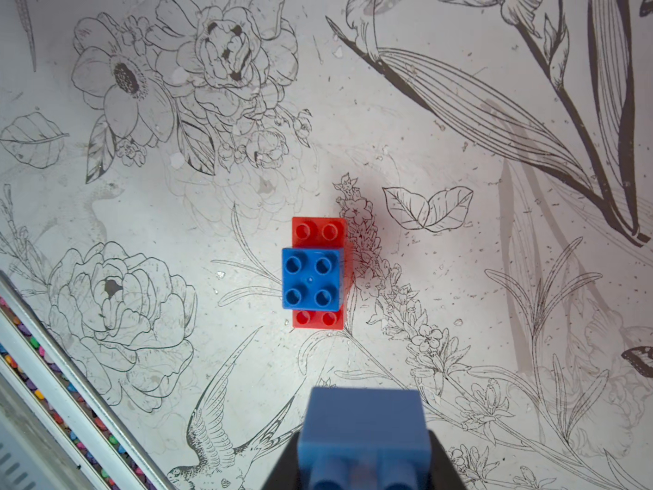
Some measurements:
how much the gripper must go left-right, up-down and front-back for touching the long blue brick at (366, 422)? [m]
0.000 to the right, 0.020 up and 0.007 back
